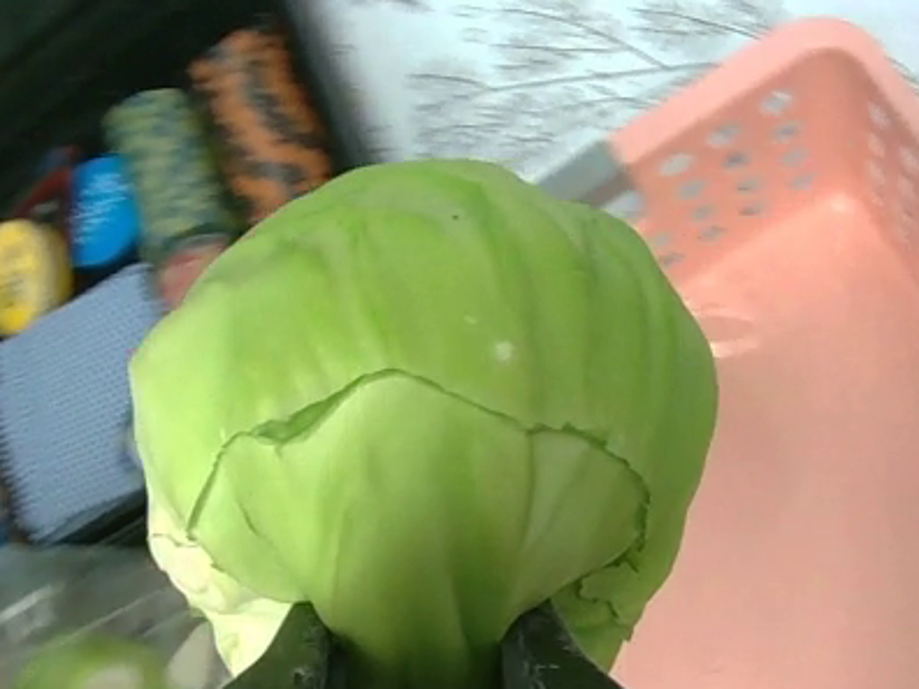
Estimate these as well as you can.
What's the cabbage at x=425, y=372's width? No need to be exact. 8 centimetres
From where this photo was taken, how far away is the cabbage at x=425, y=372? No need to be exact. 11 centimetres
